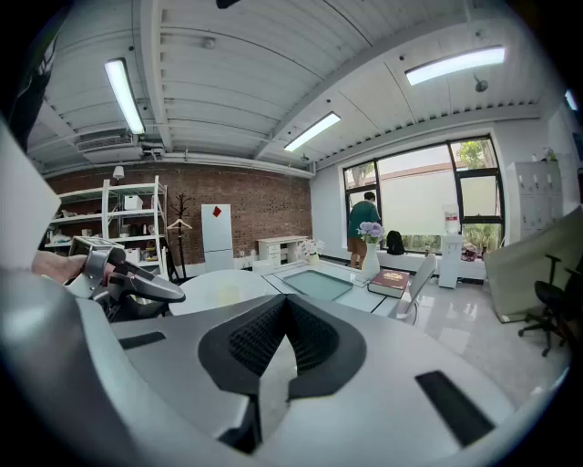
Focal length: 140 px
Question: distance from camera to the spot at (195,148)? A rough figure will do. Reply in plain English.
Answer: About 8 ft.

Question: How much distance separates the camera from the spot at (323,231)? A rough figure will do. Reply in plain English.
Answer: It's about 13 ft away.

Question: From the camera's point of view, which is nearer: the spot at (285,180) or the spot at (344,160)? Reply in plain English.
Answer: The spot at (344,160), by the look of it.

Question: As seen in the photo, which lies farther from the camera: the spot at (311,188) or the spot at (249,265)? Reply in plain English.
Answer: The spot at (311,188) lies farther out.

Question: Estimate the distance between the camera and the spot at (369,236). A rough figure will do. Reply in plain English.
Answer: It's roughly 2 ft from the lens.

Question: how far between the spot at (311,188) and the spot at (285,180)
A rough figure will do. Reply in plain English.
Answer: I get 3 ft.

